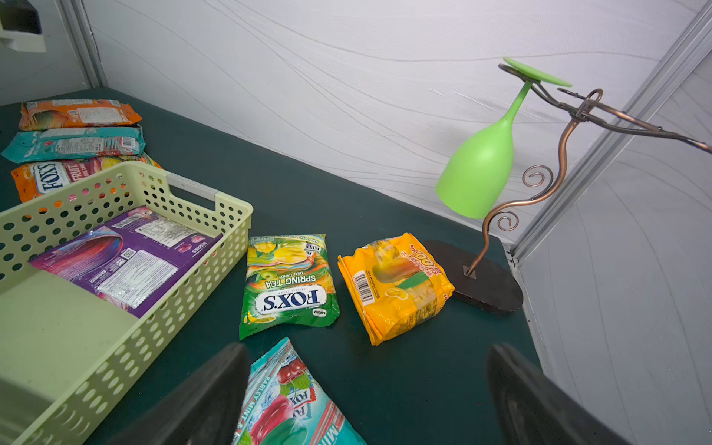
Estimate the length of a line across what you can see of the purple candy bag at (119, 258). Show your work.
True size ≈ 14.6 cm
Opposite edges: (101, 298), (145, 206)
Size in pixels = √((145 - 101)² + (298 - 206)²) = 102 px
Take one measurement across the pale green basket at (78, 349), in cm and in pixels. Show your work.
True size ≈ 28.5 cm
Opposite edges: (126, 162), (126, 392)
Size in pixels = 392 - 162 = 230 px
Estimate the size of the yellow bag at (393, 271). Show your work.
True size ≈ 14.8 cm
Opposite edges: (380, 240), (416, 324)
Size in pixels = √((416 - 380)² + (324 - 240)²) = 91 px
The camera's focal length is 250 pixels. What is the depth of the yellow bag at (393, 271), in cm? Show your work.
Distance = focal length × true size / size in pixels = 250 × 14.8 / 91 = 40.7 cm
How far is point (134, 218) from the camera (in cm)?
37.3
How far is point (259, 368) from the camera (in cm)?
29.4
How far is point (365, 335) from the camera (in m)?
0.377
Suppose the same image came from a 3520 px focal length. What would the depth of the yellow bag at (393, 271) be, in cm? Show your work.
Distance = focal length × true size / size in pixels = 3520 × 14.8 / 91 = 572.5 cm
